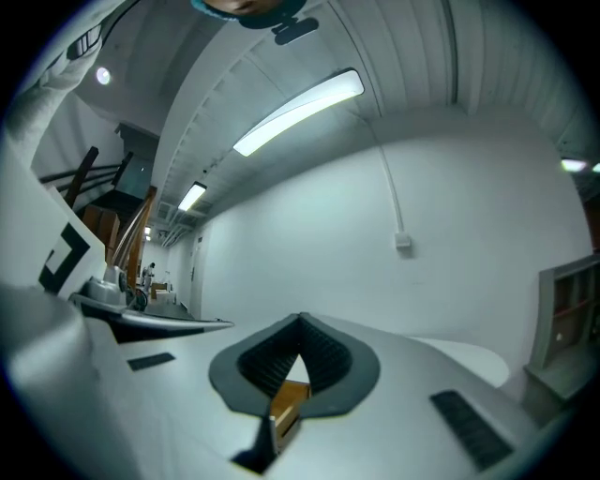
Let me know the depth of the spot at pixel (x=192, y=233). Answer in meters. Approximately 3.36 meters
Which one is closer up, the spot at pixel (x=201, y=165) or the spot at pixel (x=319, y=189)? The spot at pixel (x=319, y=189)
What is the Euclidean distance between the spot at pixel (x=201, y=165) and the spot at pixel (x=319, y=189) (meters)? Approximately 1.85 meters
